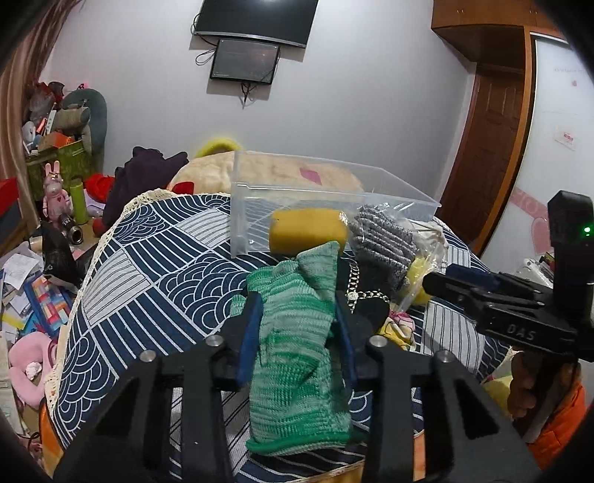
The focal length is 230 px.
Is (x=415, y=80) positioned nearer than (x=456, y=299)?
No

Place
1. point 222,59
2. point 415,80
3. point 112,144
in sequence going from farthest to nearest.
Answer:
1. point 415,80
2. point 112,144
3. point 222,59

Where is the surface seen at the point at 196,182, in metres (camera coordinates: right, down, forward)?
(-0.291, -0.171, 0.602)

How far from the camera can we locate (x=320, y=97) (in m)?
1.357

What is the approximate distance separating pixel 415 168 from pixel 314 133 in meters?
1.071

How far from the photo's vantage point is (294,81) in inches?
49.38

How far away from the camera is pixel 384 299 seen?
0.149 metres

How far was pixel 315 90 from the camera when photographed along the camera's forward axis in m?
1.321

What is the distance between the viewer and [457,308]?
0.628 ft

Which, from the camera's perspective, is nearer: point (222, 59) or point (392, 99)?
point (222, 59)

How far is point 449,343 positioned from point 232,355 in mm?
186

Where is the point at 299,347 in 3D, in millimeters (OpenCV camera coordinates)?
(1, 44, 87)

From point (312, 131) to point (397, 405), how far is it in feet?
5.473

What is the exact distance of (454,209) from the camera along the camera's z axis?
1.887 m

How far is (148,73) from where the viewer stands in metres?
0.937

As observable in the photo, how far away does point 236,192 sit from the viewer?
18.4 centimetres

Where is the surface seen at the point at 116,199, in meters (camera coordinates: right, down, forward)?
(-0.538, -0.123, 0.517)

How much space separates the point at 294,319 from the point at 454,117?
8.425ft

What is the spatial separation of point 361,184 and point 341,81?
1398 millimetres

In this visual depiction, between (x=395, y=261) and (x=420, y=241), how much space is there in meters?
0.047

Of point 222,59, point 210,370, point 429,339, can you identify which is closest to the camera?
point 210,370

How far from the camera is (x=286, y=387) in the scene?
7.8 cm

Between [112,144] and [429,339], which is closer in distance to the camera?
[429,339]
